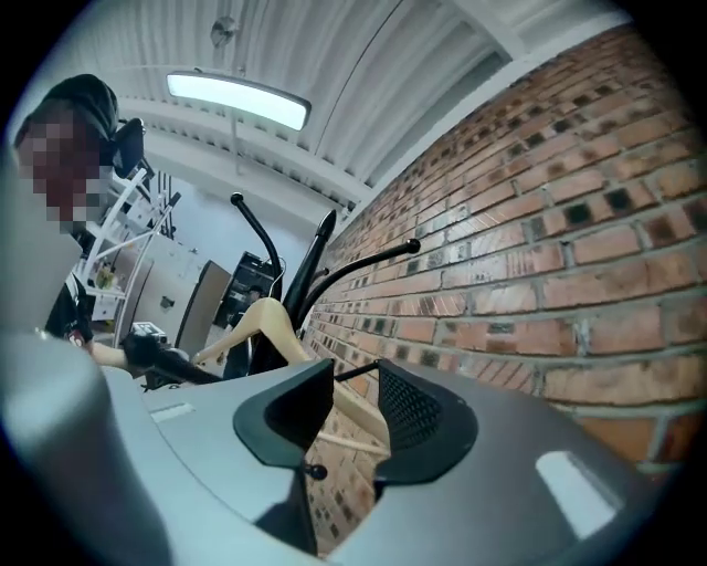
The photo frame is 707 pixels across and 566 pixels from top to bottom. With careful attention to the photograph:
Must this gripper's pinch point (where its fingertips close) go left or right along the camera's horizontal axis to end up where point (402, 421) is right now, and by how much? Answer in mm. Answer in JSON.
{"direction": "right", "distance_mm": 33}

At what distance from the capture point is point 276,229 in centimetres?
461.5

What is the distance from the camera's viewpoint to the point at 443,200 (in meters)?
0.446

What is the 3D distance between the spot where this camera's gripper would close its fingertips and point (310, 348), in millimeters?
1037

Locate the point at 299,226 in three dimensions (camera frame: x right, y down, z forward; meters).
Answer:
(-0.690, -0.638, 1.873)

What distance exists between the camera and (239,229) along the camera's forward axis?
4.210m

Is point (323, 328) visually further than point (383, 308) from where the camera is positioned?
Yes

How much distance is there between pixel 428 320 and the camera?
1.132ft

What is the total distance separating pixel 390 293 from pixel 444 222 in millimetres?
260

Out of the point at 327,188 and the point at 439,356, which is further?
the point at 327,188

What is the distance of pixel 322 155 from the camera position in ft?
4.373

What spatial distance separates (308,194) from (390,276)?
1660 millimetres

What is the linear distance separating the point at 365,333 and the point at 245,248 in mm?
5152

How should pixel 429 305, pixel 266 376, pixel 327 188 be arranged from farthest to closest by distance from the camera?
pixel 327 188 → pixel 429 305 → pixel 266 376

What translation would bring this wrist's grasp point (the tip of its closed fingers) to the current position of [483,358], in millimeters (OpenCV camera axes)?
(204, 71, 104)

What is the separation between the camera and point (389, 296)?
511 mm

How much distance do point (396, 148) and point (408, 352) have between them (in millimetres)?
1423

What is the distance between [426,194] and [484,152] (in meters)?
0.238

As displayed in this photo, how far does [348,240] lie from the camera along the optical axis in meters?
1.266

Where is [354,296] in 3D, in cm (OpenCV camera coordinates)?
(-1.7, 7.8, 74.8)

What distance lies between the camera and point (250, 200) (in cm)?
158.5

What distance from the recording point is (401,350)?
0.374 meters

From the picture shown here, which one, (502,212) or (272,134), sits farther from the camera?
(272,134)

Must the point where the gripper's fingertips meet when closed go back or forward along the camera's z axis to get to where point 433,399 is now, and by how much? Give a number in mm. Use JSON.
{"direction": "back", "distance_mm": 48}

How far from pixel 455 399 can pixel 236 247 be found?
5.563 m

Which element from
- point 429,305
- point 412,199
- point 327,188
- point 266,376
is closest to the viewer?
point 266,376

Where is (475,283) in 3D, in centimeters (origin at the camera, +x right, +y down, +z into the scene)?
(22.2, 0.8, 27.6)
